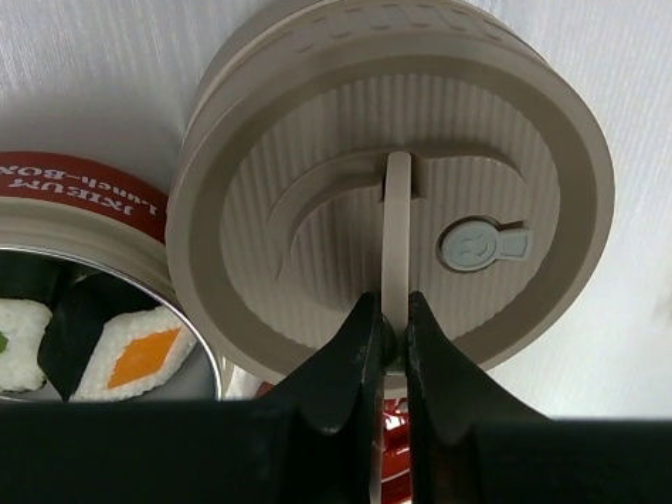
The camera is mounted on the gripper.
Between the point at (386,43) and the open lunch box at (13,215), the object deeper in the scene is the open lunch box at (13,215).
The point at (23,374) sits 18 centimetres from the camera.
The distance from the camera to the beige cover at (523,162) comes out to 13 centimetres.
